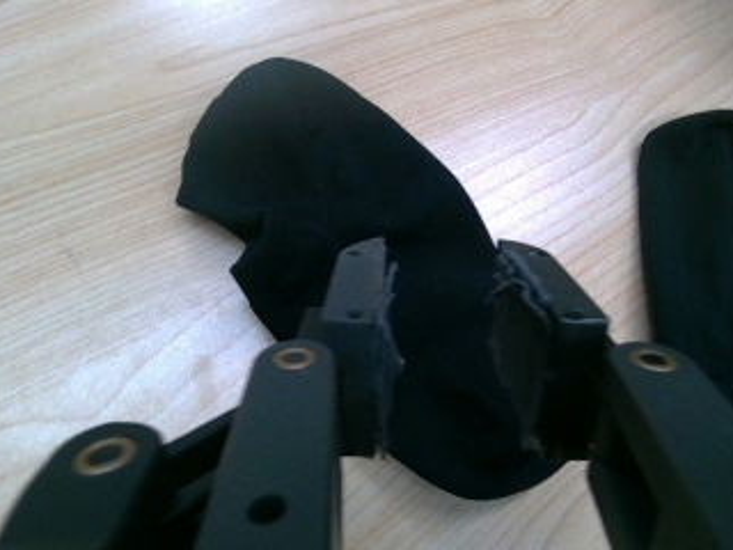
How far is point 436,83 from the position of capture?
0.675 ft

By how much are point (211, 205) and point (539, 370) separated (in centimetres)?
12.2

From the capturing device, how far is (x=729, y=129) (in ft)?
0.65

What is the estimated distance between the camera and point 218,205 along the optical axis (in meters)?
0.17

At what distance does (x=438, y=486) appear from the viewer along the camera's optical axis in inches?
5.93

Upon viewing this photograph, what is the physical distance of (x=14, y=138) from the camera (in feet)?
0.58

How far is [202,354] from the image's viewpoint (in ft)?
0.53

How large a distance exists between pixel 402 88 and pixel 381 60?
1.6 centimetres

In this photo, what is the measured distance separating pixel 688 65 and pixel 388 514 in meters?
0.24

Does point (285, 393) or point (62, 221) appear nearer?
point (285, 393)

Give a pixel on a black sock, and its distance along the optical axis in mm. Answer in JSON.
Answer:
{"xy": [351, 218], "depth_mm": 169}

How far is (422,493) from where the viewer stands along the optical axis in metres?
0.15

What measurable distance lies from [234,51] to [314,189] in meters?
0.07

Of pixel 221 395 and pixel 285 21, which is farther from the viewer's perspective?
pixel 285 21

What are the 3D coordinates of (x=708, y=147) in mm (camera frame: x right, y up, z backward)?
(144, 53, -200)

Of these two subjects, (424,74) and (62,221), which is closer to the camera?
(62,221)

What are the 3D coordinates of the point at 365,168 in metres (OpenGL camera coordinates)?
(0.000, 0.039, -0.180)

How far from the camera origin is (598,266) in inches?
7.36
